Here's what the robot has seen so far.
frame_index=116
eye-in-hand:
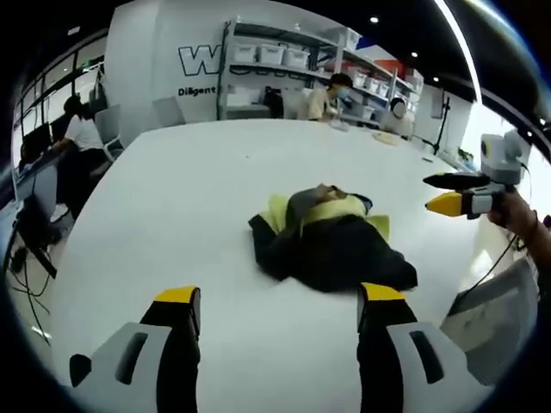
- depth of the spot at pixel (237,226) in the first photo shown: 28.6 cm
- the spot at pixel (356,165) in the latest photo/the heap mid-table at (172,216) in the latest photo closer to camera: the heap mid-table at (172,216) in the latest photo
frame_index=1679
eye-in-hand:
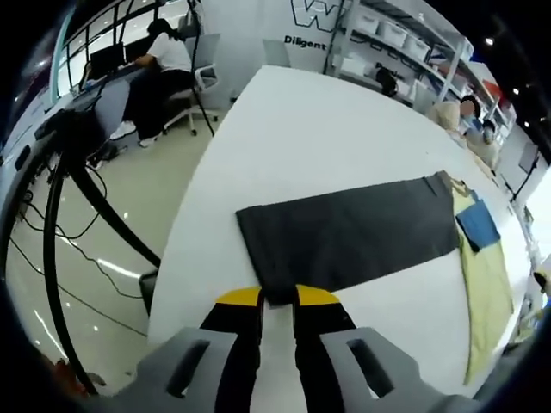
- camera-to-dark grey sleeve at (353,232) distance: 17.0 cm
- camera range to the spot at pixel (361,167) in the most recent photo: 24.1 cm
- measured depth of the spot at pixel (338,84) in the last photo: 60.8 cm
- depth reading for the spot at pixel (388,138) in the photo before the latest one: 115.5 cm
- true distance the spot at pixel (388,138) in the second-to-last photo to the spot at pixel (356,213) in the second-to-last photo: 125.1 cm
